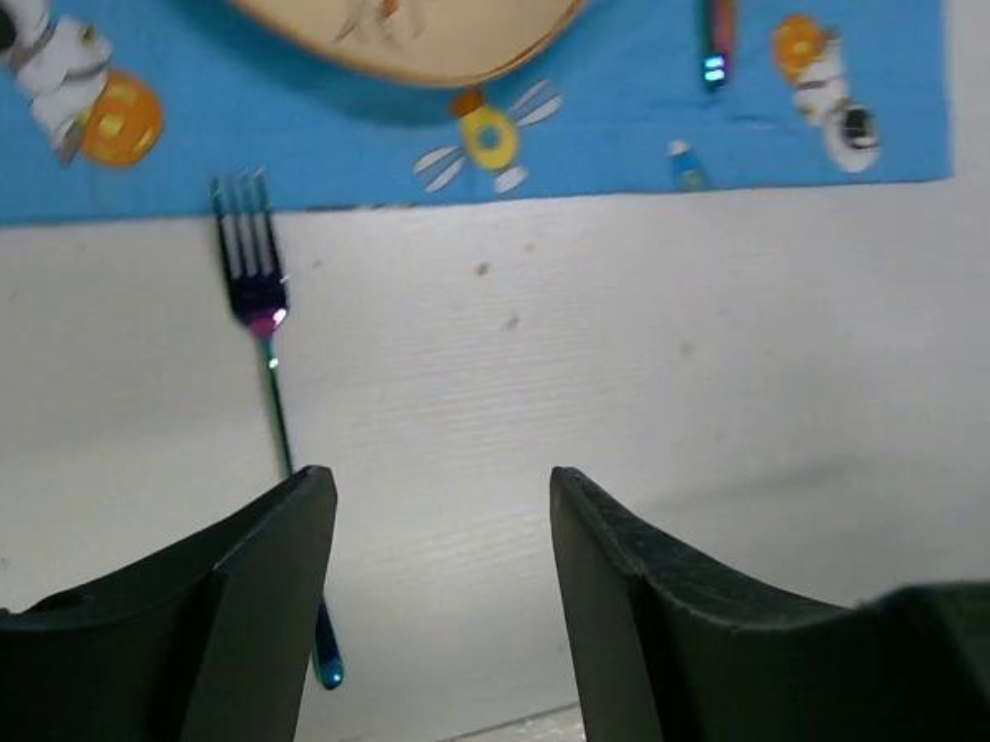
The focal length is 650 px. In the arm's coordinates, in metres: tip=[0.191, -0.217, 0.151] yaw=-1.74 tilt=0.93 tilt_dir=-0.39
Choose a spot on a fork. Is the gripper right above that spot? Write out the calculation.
Fork: at (253, 269)
Spot straight below the gripper: (366, 449)
Offset right in the picture: about -0.045 m
Offset up in the picture: about 0.071 m
Picture right, in the arm's axes = (cos(yaw), sin(yaw)) = (cos(-1.74), sin(-1.74)) = (-0.168, -0.986)
Picture up, in the arm's axes = (-sin(yaw), cos(yaw)) = (0.986, -0.168)
Move = offset right * picture right + offset up * picture up = -0.045 * (-0.168, -0.986) + 0.071 * (0.986, -0.168) = (0.078, 0.032) m
Goal = tip + move = (0.191, -0.217) + (0.078, 0.032) = (0.269, -0.185) m
Length of the move = sqrt(0.078^2 + 0.032^2) = 0.084 m
Lined up (within 0.02 m)? 0.084 >= 0.02, so no
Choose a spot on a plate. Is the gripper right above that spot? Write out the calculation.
Plate: at (422, 42)
Spot straight below the gripper: (366, 449)
Offset right in the picture: about 0.020 m
Offset up in the picture: about 0.162 m
Picture right, in the arm's axes = (cos(yaw), sin(yaw)) = (cos(-1.74), sin(-1.74)) = (-0.168, -0.986)
Picture up, in the arm's axes = (-sin(yaw), cos(yaw)) = (0.986, -0.168)
Move = offset right * picture right + offset up * picture up = 0.020 * (-0.168, -0.986) + 0.162 * (0.986, -0.168) = (0.156, -0.047) m
Goal = tip + move = (0.191, -0.217) + (0.156, -0.047) = (0.347, -0.264) m
Length of the move = sqrt(0.156^2 + (-0.047)^2) = 0.163 m
Lined up (within 0.02 m)? 0.163 >= 0.02, so no
